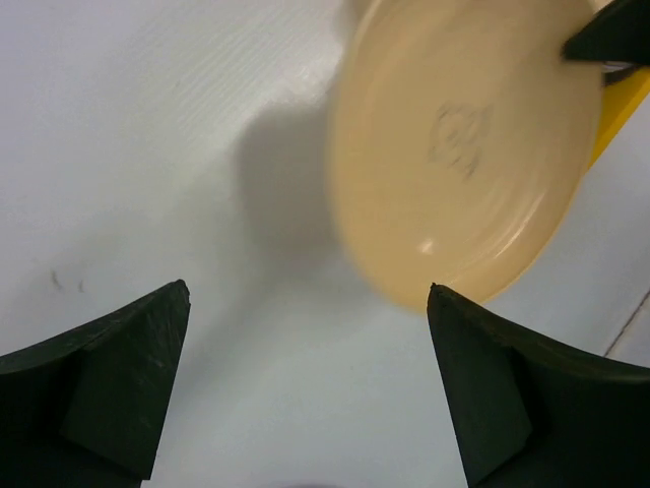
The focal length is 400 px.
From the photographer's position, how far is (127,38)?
285 mm

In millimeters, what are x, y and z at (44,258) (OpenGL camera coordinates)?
(-200, -10, -277)

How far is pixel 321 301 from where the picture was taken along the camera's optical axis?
348mm

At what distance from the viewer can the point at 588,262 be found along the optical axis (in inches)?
17.55

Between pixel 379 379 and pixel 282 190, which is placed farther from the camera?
pixel 379 379

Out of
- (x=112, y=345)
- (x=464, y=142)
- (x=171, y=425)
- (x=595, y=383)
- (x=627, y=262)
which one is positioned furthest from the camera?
(x=627, y=262)

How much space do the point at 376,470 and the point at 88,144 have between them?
1.220 ft

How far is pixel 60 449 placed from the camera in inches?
2.98

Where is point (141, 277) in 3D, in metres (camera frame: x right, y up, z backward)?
(-0.141, -0.025, -0.298)

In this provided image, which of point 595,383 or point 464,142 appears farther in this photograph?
point 464,142

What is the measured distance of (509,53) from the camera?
0.225 metres

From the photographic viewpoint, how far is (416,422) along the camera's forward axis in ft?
1.270

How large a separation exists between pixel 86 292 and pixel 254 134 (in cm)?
17.2

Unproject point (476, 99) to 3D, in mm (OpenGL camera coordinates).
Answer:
(84, 83, -226)

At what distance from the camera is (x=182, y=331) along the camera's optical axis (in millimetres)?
140

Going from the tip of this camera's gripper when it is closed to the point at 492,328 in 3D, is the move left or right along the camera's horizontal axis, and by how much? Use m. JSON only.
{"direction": "right", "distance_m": 0.047}

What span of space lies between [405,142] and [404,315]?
20.5 centimetres

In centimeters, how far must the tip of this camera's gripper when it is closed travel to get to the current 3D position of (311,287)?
19.6

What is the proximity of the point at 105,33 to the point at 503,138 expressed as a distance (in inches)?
11.11

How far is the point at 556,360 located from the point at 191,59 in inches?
12.31

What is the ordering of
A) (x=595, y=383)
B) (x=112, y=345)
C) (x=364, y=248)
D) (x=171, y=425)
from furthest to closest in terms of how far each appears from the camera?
(x=171, y=425) → (x=364, y=248) → (x=112, y=345) → (x=595, y=383)

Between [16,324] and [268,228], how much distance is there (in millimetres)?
189

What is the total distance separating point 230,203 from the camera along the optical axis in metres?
0.315

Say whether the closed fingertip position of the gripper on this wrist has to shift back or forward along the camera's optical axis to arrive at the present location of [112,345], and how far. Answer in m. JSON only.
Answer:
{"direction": "back", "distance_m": 0.056}

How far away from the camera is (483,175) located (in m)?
0.246

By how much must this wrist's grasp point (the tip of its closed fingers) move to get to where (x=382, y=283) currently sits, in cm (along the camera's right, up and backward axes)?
(3.6, -0.2, -6.6)
